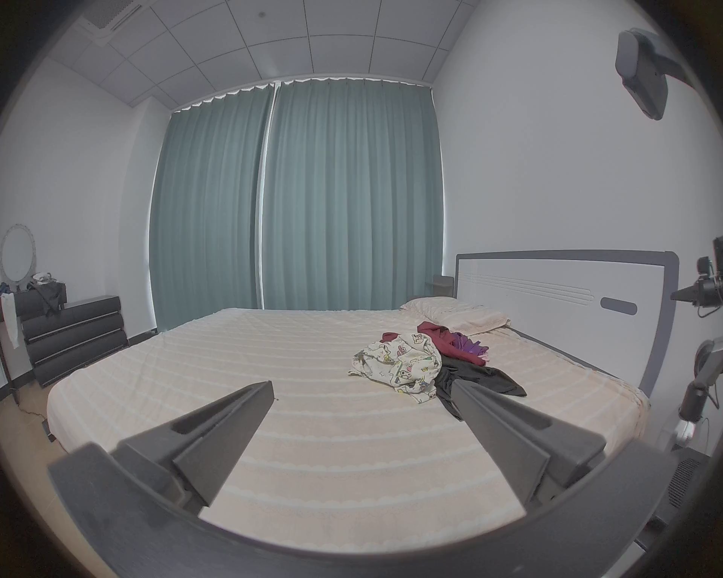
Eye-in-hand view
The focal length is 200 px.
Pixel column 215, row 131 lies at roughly 4.9 feet from the camera.
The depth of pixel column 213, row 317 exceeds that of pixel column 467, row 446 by 2.9 feet.
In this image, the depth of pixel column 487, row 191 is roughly 3.6 feet.
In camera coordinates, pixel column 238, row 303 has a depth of 5.8 feet.
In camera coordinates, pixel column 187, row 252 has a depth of 5.4 feet.
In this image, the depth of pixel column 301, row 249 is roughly 5.8 feet.
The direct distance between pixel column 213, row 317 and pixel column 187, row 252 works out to 3.6 feet.
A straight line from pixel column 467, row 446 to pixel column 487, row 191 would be 4.7 feet long.
